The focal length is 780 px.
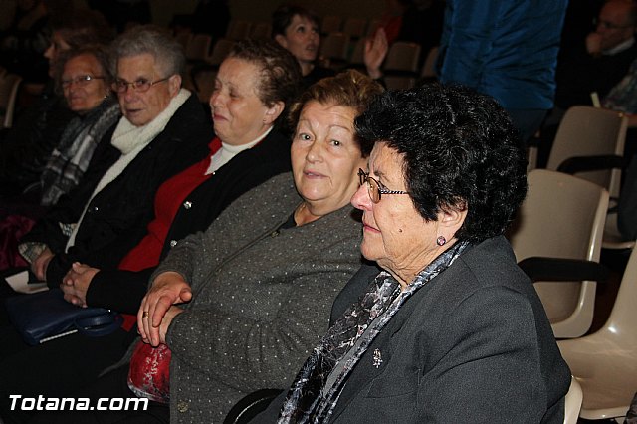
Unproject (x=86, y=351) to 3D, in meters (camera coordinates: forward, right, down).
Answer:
(2.29, -0.68, 0.41)

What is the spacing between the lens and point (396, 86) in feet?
23.8

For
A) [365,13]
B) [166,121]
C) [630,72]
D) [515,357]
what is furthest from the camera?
[365,13]

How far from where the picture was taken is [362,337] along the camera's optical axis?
1.45 m

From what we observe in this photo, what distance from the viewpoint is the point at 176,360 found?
6.31ft

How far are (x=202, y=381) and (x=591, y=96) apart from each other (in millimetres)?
3729

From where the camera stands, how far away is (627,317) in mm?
2396

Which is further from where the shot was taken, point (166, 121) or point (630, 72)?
point (630, 72)

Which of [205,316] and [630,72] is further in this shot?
[630,72]

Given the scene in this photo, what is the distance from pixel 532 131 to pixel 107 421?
2009 millimetres

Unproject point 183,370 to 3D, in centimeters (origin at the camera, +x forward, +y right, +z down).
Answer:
(190, -33, 39)

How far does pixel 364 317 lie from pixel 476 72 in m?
1.51

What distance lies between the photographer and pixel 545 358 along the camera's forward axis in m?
1.29

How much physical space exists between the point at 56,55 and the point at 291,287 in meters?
2.52

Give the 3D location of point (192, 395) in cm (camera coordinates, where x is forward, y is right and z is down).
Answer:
(187, -30, 44)

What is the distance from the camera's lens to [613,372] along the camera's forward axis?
2.30 meters

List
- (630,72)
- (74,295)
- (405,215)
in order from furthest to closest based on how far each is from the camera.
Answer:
(630,72) → (74,295) → (405,215)

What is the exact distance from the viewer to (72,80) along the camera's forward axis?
338cm

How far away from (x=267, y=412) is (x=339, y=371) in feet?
0.87

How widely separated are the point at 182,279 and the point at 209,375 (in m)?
0.36

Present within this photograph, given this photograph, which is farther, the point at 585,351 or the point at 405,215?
the point at 585,351

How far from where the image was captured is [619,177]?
3.92m

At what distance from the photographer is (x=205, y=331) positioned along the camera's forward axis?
1.84 m
